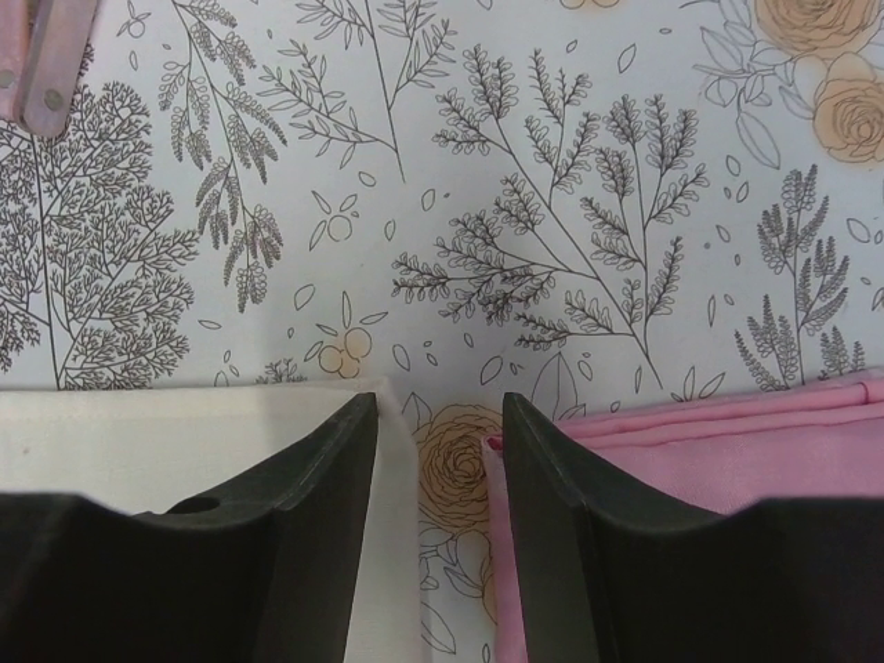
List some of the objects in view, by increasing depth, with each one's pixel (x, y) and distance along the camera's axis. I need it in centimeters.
pink folded cloth: [720, 455], 14.9 cm
white folded cloth: [141, 450], 17.0 cm

